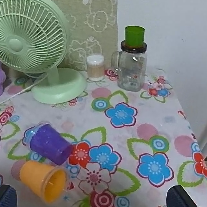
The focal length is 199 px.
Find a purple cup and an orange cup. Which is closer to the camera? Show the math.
Purple cup: at (50, 143), depth ≈ 39.7 cm
Orange cup: at (43, 180), depth ≈ 32.6 cm
Comparison: 32.6 < 39.7
Closer: orange cup
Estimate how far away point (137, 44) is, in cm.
47.3
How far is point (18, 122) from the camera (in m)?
0.523
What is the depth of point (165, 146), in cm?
44.0
